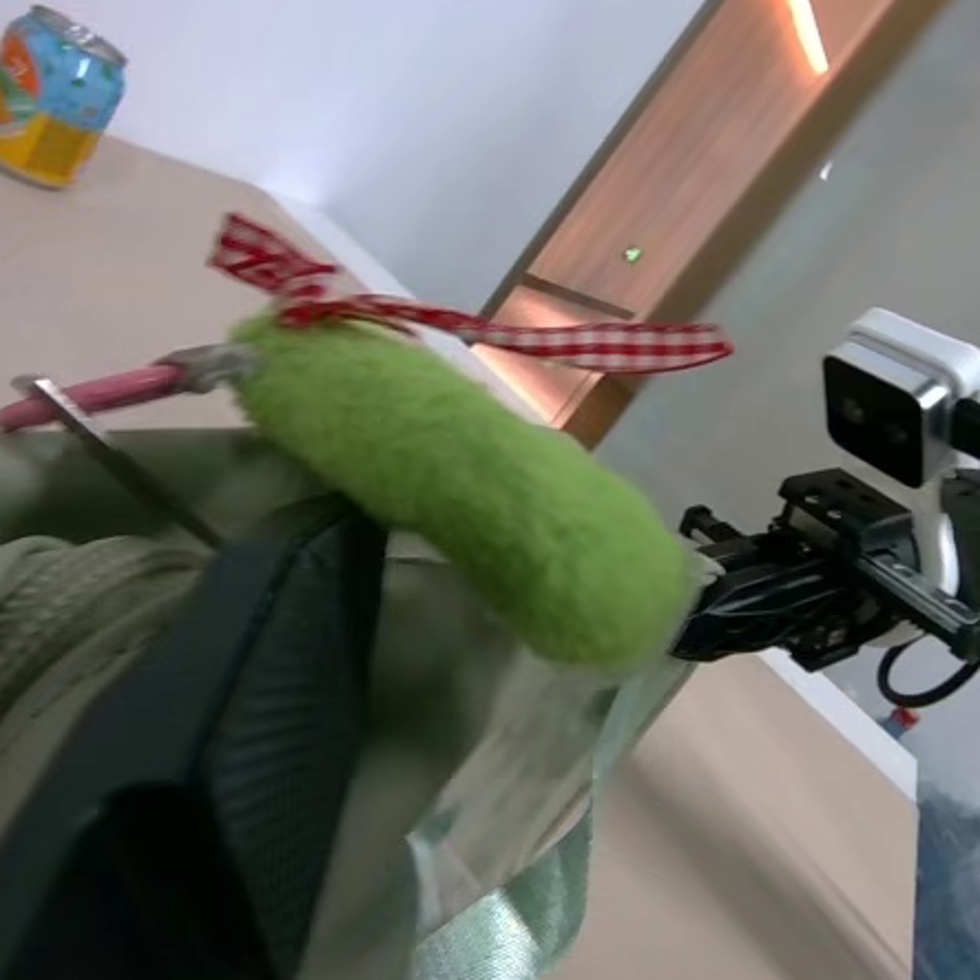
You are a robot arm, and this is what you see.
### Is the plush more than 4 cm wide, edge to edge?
No

